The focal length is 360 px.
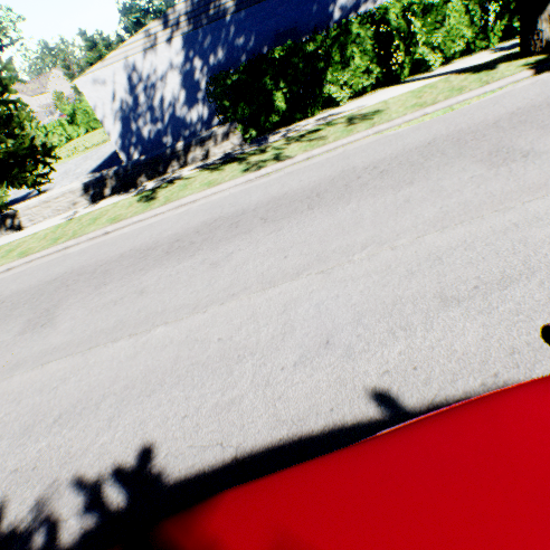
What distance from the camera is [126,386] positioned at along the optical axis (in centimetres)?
421

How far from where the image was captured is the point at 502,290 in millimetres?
3425

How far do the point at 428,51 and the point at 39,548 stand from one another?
41.6 feet

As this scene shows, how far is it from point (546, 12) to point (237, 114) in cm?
778

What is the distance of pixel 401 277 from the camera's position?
4.03m

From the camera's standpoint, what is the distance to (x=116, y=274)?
6708mm

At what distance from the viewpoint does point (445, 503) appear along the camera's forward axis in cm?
96

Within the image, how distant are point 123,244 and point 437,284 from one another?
6538 millimetres

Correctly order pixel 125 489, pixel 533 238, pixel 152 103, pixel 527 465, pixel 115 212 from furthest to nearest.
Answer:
pixel 152 103, pixel 115 212, pixel 533 238, pixel 125 489, pixel 527 465

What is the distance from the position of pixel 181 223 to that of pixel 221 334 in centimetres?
406

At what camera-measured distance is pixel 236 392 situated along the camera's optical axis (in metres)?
3.59

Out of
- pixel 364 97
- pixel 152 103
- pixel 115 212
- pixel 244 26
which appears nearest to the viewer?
pixel 115 212

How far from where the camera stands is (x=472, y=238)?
13.5 ft

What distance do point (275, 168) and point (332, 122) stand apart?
2591mm

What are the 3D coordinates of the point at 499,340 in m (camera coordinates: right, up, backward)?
(1.89, -0.54, -3.05)

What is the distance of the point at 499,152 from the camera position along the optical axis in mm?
5425

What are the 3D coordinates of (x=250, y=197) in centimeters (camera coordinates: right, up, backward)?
(-51, 167, -750)

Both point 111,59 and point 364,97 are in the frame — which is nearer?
point 364,97

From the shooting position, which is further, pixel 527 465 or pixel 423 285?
pixel 423 285

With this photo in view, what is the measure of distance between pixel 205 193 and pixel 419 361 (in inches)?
260

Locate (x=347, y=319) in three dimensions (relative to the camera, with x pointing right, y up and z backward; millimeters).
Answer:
(765, -457, -3833)

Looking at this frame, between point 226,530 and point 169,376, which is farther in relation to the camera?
point 169,376

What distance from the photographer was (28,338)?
5.93 m
